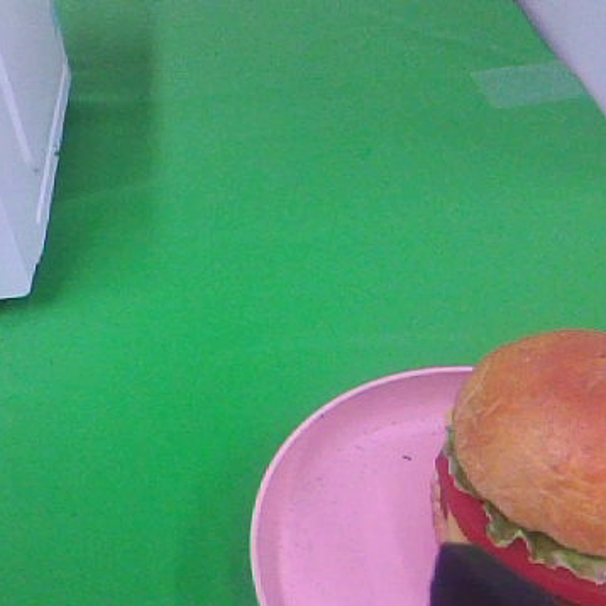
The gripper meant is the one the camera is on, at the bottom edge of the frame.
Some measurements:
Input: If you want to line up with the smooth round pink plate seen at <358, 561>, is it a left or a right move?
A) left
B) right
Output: B) right
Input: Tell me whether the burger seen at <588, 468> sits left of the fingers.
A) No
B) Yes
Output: A) No
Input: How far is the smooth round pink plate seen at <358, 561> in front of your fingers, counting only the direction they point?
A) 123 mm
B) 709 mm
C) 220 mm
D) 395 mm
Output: C) 220 mm
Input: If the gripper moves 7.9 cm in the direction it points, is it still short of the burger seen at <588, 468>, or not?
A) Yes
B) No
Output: A) Yes
